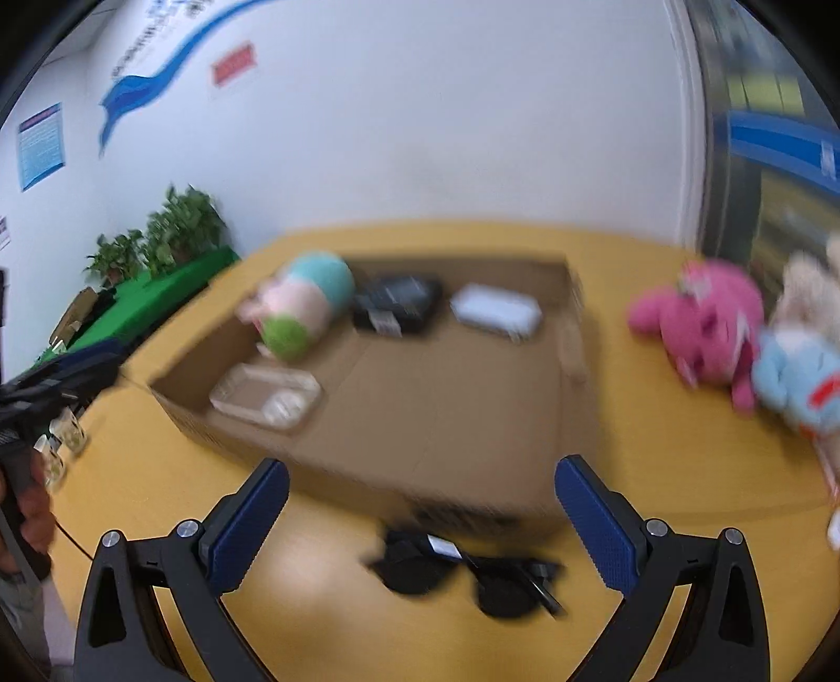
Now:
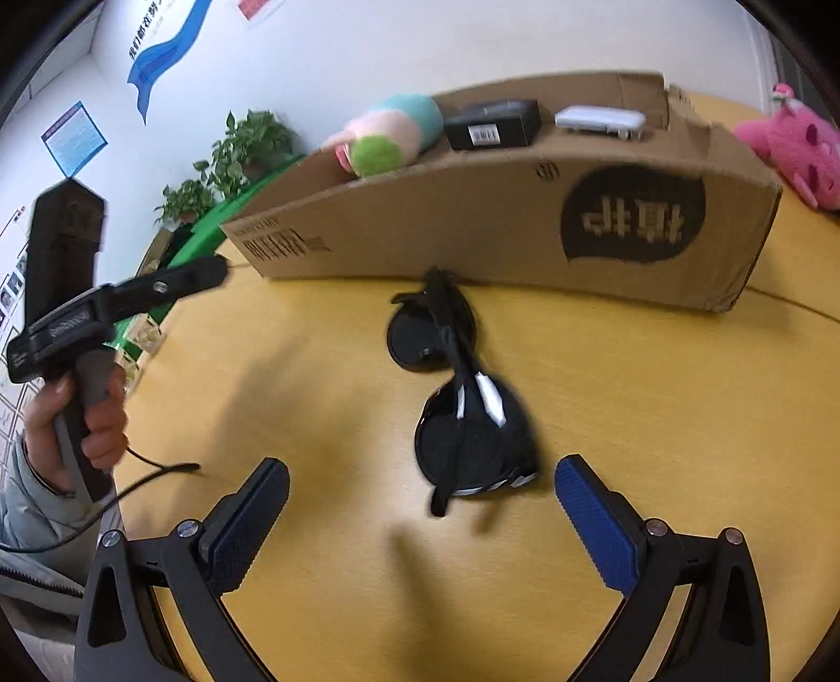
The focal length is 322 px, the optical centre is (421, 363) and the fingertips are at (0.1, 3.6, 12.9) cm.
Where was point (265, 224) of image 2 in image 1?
[180, 415]
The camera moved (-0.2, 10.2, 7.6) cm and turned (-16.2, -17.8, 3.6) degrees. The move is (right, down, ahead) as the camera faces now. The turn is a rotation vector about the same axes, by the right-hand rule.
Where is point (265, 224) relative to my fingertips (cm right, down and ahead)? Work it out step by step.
Same point in image 1: (180, 415)
Lens distortion: too large to triangulate
Estimated depth: about 22.7 cm
Right of the camera: about -13.0 cm
Down from the camera: about -11.5 cm
Offset = (right, down, depth) - fingertips = (-13.0, -11.5, 22.7) - (0.1, 3.6, 12.9) = (-13.1, -15.1, 9.8) cm
Would the fingertips close on that exact spot? no
